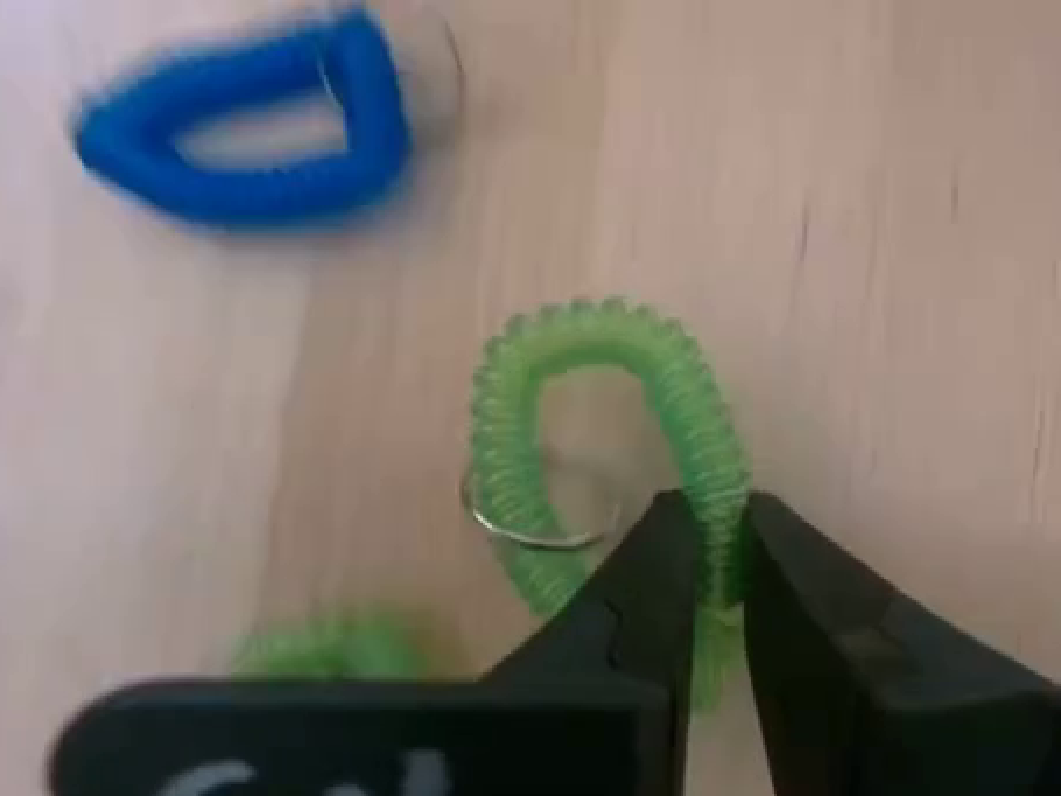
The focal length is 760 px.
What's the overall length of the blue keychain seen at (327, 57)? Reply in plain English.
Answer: around 2.0in
